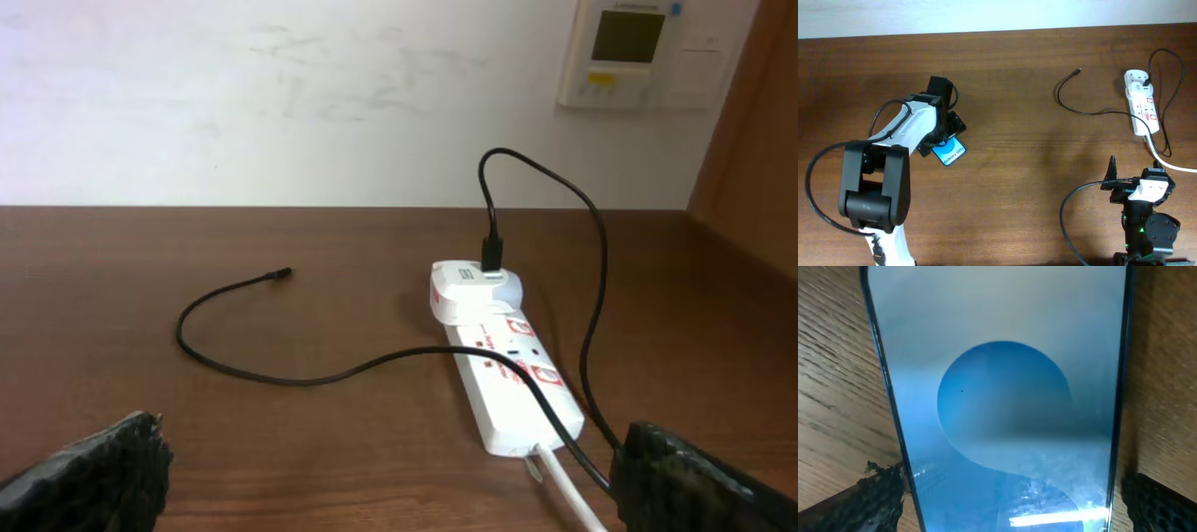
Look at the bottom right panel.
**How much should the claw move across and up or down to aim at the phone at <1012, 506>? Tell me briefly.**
Translate 2 mm left and 9 mm down.

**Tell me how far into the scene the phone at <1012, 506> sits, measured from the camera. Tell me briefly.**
It's roughly 96 mm from the lens.

